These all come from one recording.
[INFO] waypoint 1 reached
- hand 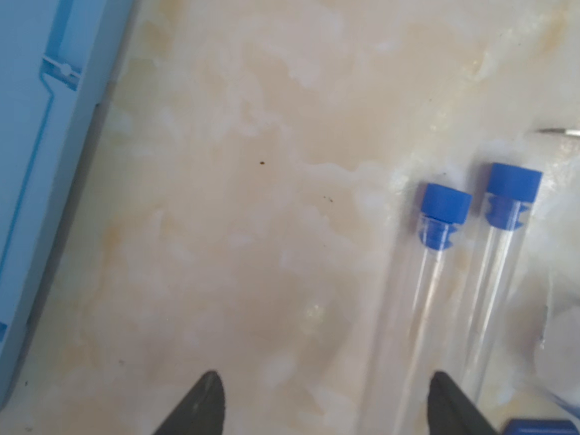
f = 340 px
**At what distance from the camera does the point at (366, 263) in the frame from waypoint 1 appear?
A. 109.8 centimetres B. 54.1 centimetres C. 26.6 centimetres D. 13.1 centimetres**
D

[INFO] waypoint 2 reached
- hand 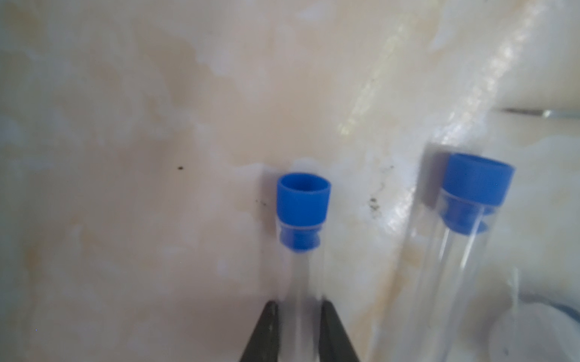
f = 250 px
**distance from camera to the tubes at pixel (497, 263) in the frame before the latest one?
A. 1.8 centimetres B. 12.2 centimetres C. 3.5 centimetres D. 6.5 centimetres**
B

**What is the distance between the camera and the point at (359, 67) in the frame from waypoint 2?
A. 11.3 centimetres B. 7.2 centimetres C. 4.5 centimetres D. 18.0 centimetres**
B

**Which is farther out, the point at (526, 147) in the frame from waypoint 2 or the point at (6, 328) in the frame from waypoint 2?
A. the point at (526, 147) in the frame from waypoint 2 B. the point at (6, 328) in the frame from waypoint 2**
B

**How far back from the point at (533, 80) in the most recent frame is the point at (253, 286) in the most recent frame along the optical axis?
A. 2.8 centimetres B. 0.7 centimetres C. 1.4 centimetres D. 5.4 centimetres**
A

